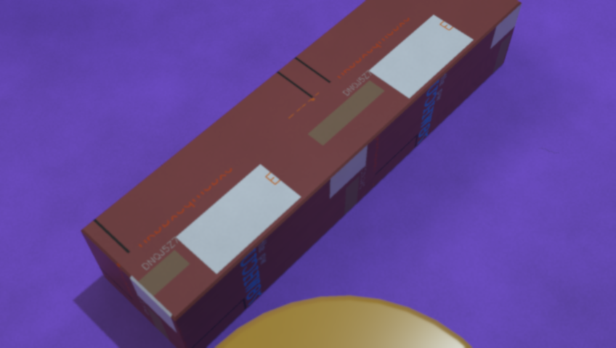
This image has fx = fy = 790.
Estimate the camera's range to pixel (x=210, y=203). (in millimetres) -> 271 millimetres
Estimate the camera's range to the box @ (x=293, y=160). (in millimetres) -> 280 millimetres
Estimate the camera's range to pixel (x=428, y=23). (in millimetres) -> 316 millimetres
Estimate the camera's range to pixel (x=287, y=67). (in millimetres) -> 304 millimetres
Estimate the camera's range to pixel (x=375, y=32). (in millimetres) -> 313 millimetres
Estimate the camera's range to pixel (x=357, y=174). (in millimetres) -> 295 millimetres
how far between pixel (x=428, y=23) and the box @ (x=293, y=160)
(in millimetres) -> 85 millimetres
